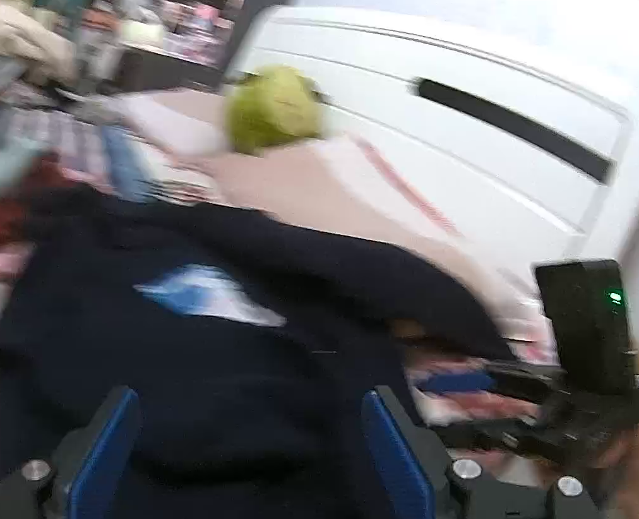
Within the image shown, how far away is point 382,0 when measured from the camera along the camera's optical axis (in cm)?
115.4

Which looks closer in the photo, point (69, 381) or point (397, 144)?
point (69, 381)

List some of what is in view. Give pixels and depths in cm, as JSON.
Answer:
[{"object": "white headboard", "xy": [474, 129], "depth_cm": 81.6}, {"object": "blue-and-white planet motif", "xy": [209, 297], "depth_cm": 36.5}, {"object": "dark navy knitted sweater", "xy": [228, 369], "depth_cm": 27.7}, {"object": "pale pink ribbed pillow", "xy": [317, 178], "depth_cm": 80.4}, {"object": "green plush toy", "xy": [272, 113], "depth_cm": 85.5}]

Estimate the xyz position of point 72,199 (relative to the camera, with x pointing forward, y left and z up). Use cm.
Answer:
(36.6, 27.2, 7.3)

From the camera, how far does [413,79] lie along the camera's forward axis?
931 mm

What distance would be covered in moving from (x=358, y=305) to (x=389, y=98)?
2.476ft

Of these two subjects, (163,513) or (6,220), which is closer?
(163,513)

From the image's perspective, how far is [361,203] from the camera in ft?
2.472

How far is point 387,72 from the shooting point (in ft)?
3.248

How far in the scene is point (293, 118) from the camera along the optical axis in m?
0.902

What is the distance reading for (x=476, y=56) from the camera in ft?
2.675

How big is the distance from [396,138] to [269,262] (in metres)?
0.632

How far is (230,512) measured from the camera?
187mm

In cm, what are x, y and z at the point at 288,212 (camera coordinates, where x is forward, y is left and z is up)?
(61.6, 4.8, 7.5)

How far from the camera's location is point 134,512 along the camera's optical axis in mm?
164

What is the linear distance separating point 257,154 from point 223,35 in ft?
3.218

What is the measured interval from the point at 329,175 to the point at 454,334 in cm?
48.4

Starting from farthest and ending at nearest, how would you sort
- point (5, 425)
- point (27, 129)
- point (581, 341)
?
point (27, 129) > point (581, 341) > point (5, 425)
